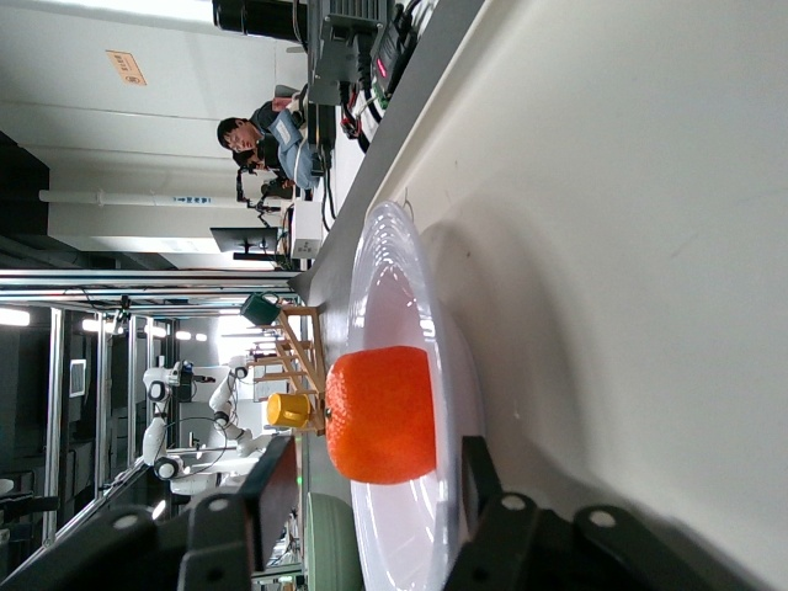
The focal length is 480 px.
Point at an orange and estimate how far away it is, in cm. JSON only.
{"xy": [378, 390], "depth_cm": 21.7}
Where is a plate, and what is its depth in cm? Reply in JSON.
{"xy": [409, 523], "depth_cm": 26.3}
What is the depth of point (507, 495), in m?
0.117
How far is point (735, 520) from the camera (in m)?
0.089
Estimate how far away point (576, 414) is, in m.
0.137
